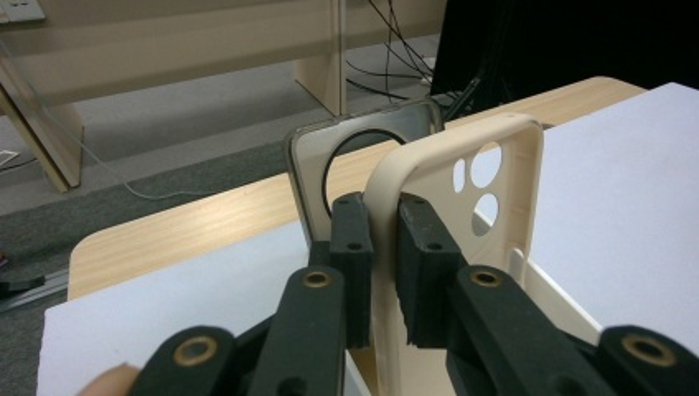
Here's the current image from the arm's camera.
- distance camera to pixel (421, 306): 7.8 cm
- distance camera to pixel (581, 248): 29.0 cm
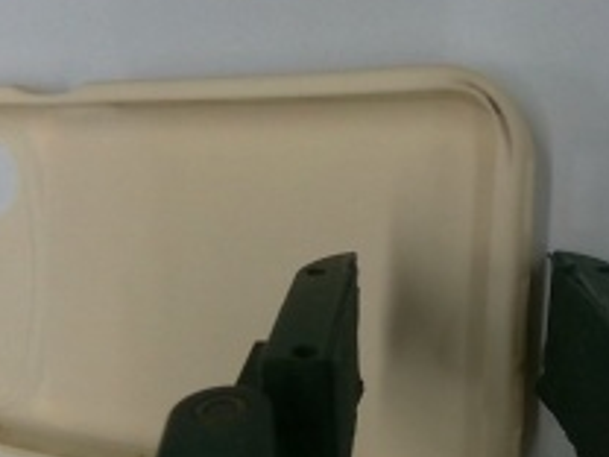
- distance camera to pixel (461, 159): 10.8 cm
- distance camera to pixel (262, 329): 12.9 cm
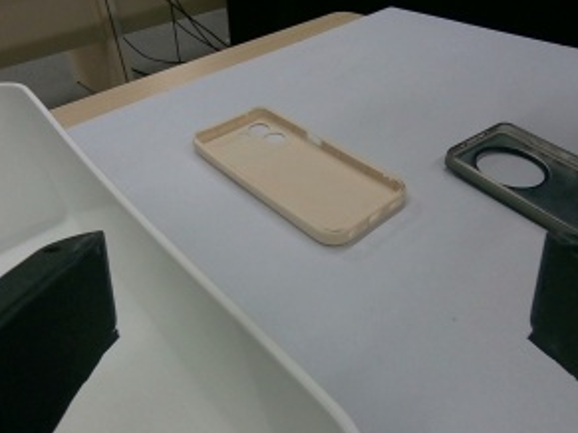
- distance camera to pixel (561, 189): 30.6 cm
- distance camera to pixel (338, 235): 26.7 cm
